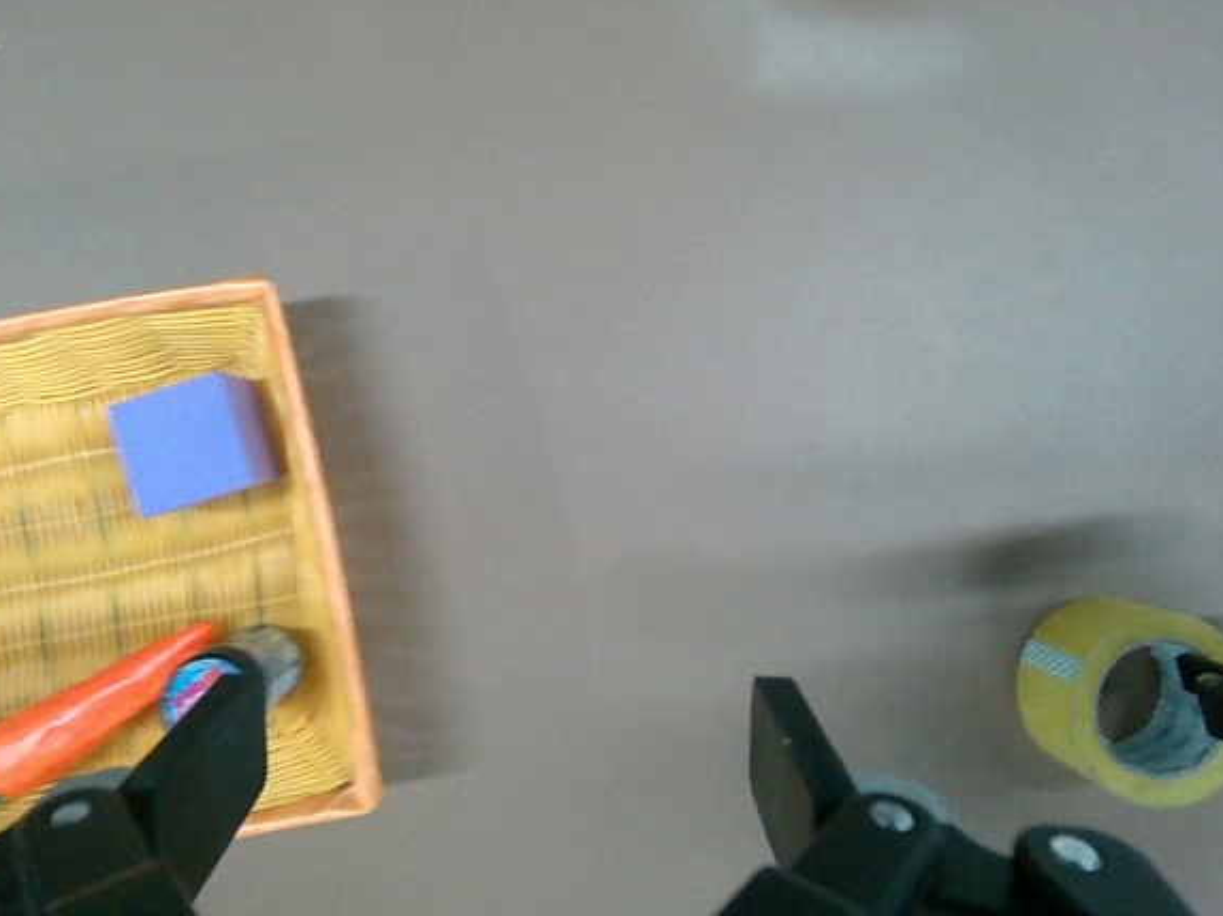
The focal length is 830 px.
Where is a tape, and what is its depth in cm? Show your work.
Position in the image: (1166, 765)
Edges: (1126, 601), (1126, 799)
Span in the image = 799 - 601 = 198 px
Real span: about 10.8 cm
Distance = focal length * real span / span in the image = 830 * 10.8 / 198 = 45.3 cm
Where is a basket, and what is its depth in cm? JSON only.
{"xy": [20, 573], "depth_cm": 47.5}
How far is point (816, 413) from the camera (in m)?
0.505
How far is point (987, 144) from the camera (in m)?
0.517
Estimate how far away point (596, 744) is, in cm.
49.0
